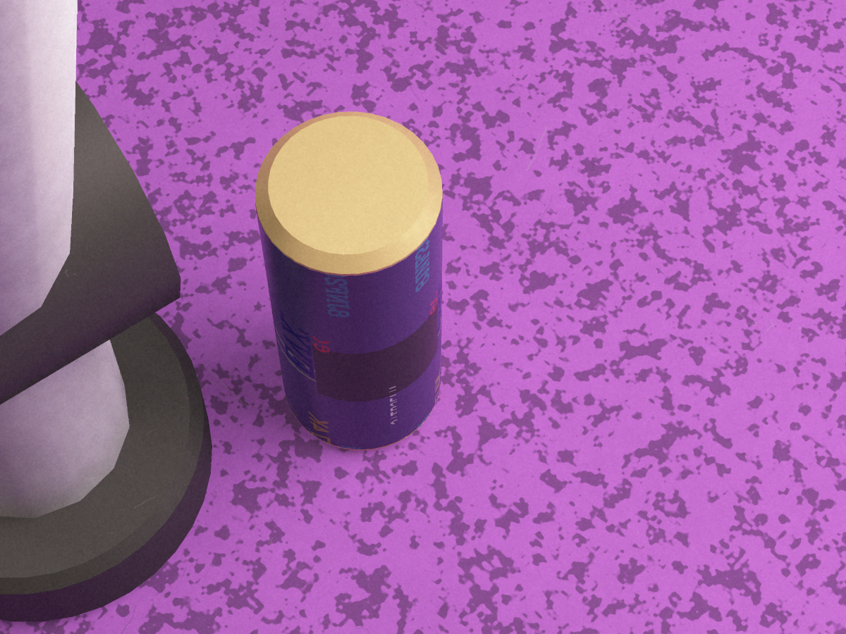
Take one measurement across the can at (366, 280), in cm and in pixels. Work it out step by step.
Real size ~ 5.2 cm
Edge pixels: (267, 280), (441, 280)
Size in pixels = 441 - 267 = 174 px
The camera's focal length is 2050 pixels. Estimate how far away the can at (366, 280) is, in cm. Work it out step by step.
Depth = focal length * real size / size in pixels = 2050 * 5.2 / 174 = 61.3 cm
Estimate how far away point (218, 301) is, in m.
0.71
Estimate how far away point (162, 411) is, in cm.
65.1
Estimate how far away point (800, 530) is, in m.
0.67
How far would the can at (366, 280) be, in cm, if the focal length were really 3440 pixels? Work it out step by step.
Depth = focal length * real size / size in pixels = 3440 * 5.2 / 174 = 102.8 cm
